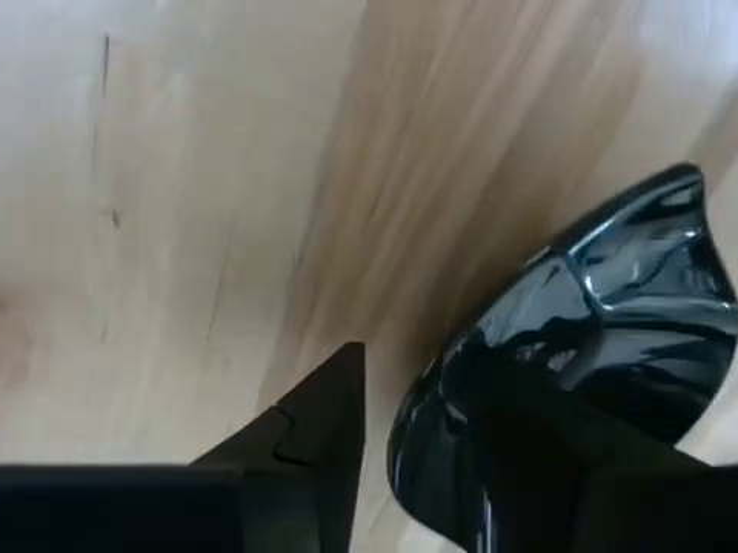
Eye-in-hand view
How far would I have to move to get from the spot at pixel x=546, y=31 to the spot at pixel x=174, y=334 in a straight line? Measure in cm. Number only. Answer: 10.2
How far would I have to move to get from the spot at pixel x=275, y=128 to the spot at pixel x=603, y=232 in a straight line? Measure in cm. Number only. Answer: 6.9
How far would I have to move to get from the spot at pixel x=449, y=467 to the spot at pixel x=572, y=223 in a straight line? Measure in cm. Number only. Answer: 6.4
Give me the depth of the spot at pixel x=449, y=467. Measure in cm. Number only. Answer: 11.4
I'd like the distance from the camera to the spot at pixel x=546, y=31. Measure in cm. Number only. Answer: 10.4
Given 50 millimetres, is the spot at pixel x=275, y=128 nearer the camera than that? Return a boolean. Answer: False
